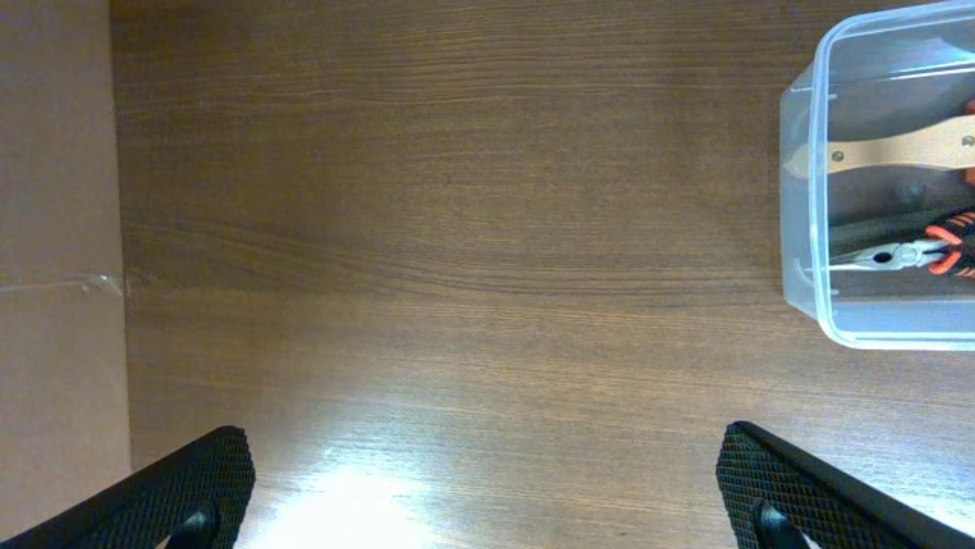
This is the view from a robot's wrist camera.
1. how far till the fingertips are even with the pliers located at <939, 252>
Approx. 24.1 centimeters.
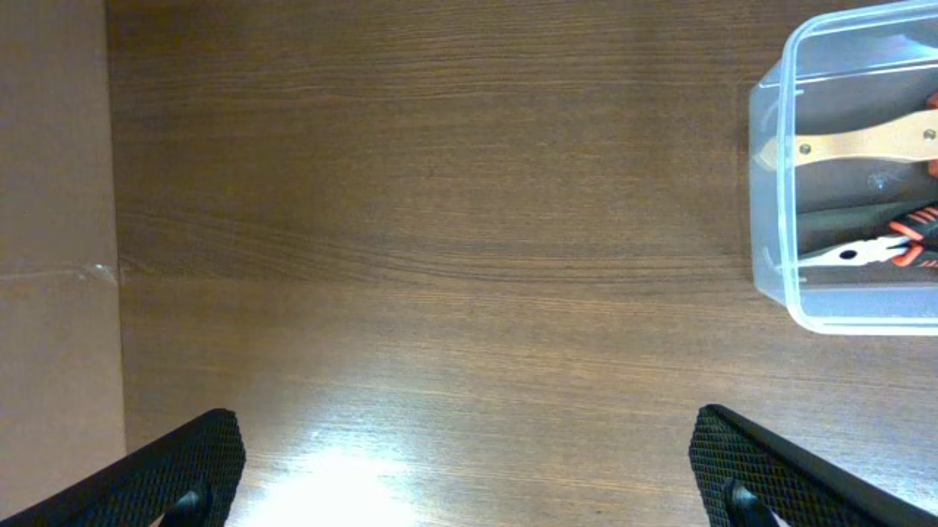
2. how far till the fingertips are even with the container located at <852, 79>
Approx. 30.5 centimeters.
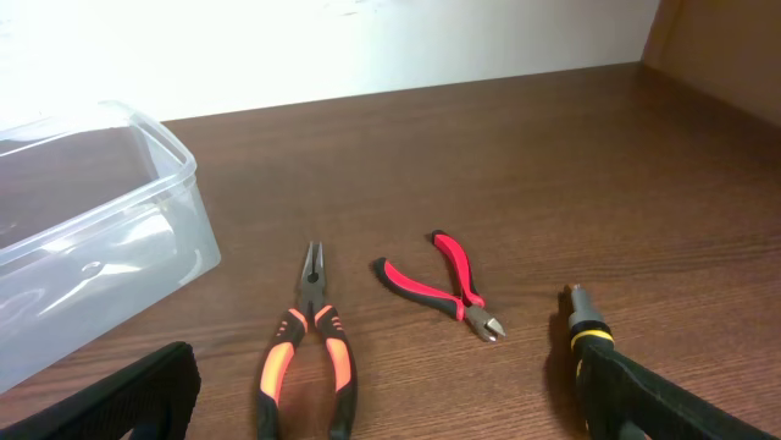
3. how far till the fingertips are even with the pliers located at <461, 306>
Approx. 16.0 centimeters.
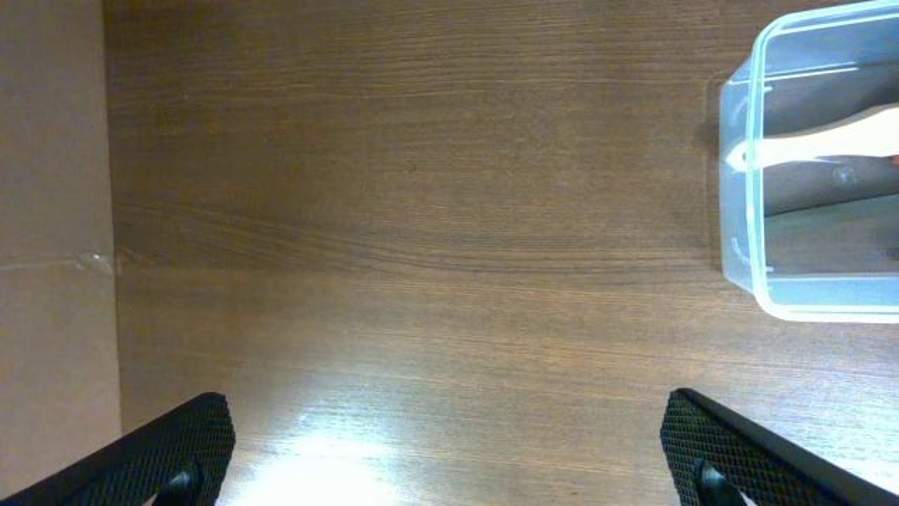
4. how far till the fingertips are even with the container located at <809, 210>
Approx. 26.7 centimeters.
